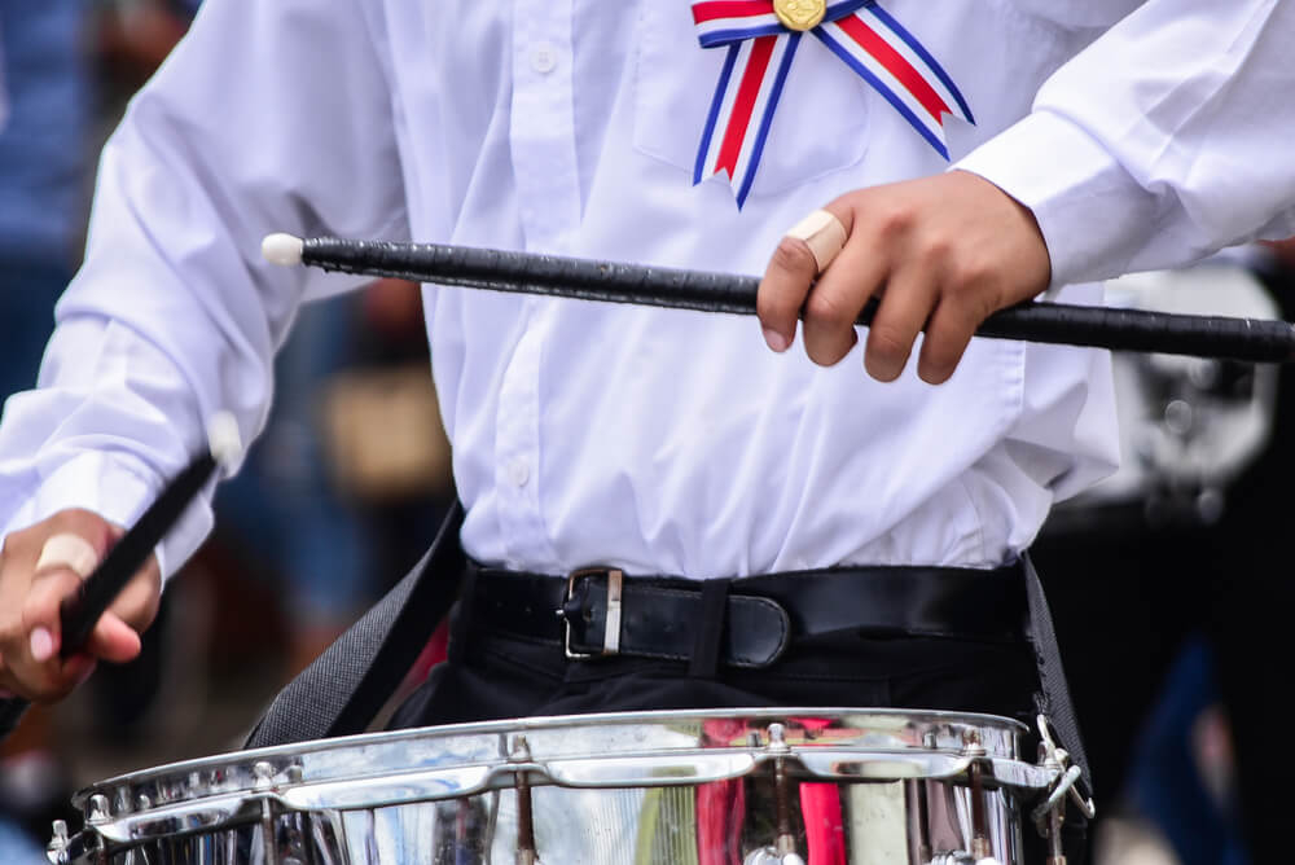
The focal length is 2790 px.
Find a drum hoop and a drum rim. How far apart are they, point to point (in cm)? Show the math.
Drum hoop: at (540, 769), depth ≈ 113.5 cm
Drum rim: at (538, 725), depth ≈ 113.8 cm
Difference across the image ≈ 1.8 cm
Depth difference = 113.8 − 113.5 = 0.3 cm
Distance = √(difference across the image² + depth difference²) = √(1.8² + 0.3²) = 1.8 cm
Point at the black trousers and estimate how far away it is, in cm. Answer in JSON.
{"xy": [671, 685], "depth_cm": 129.0}
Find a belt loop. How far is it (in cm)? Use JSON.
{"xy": [709, 629], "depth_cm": 128.7}
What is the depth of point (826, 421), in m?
1.294
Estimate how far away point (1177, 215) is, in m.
1.230
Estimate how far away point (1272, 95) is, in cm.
122.8
